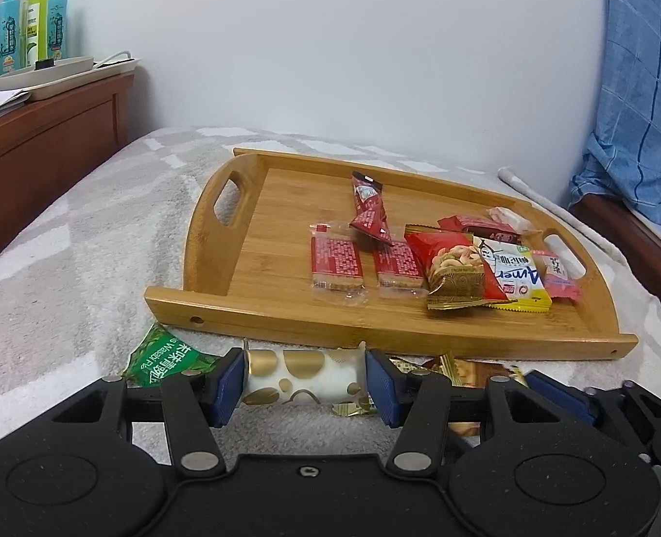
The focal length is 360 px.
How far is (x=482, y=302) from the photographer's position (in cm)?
22.6

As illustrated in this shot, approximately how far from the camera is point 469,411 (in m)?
0.093

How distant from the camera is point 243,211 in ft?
0.978

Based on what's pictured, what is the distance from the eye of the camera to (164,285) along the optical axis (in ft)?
0.760

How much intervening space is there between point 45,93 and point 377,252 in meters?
0.451

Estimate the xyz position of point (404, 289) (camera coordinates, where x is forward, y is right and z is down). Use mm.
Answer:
(248, 51, 15)

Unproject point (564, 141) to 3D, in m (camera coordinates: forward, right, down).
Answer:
(0.661, 0.532, -0.285)

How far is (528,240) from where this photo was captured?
0.371 m

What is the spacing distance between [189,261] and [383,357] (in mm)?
140

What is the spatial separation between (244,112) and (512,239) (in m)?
0.529

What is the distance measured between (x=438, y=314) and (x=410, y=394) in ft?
0.500

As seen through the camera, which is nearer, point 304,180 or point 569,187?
point 304,180

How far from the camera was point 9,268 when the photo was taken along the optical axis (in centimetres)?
23.1

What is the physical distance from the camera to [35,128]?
0.300 metres

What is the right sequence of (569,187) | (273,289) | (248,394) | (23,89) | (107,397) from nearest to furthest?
(107,397), (248,394), (273,289), (23,89), (569,187)

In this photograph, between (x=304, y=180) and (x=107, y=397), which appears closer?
(x=107, y=397)

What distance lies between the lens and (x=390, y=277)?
0.257 metres

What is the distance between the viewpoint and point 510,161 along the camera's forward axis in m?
0.696

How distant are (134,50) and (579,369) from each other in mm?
824

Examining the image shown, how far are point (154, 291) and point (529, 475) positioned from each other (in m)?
0.197

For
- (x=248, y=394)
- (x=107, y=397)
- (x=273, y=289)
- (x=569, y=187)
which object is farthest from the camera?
(x=569, y=187)

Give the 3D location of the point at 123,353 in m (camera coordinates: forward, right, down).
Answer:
(0.186, -0.122, 0.050)

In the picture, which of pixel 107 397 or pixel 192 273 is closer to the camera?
pixel 107 397
